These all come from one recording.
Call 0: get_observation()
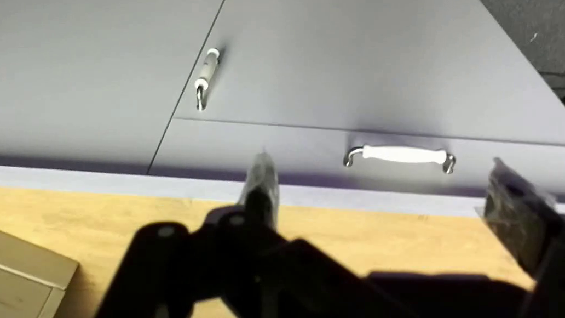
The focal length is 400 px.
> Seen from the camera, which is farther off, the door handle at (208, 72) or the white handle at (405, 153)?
The door handle.
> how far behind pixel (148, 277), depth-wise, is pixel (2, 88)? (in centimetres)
43.9 cm.
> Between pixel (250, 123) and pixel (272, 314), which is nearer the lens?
Pixel (272, 314).
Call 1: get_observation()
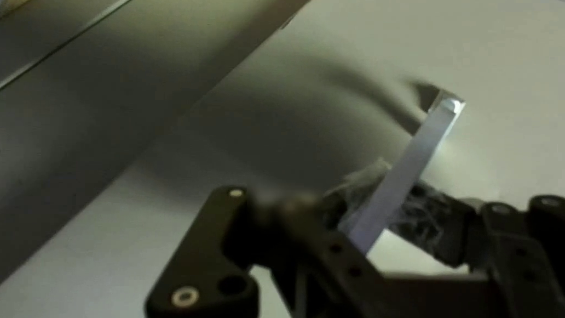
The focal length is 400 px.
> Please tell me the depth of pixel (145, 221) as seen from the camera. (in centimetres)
19.3 cm.
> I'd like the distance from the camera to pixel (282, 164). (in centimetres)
20.8 cm.
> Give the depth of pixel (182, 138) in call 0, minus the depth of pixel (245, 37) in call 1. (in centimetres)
24.0 cm.
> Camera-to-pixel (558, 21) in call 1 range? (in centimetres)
26.2 cm.
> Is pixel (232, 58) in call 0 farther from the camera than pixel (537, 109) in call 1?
Yes.
